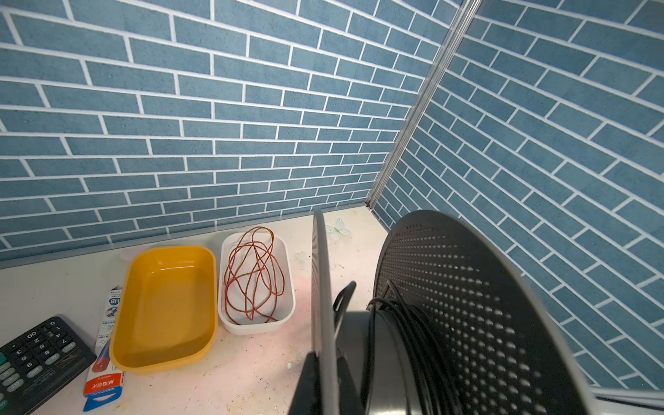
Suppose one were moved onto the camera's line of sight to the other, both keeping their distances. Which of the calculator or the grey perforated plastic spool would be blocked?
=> the calculator
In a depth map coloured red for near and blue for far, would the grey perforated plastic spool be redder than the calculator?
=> yes
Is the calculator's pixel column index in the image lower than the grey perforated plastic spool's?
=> yes
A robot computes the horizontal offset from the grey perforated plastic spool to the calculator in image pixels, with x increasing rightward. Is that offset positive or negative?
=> negative
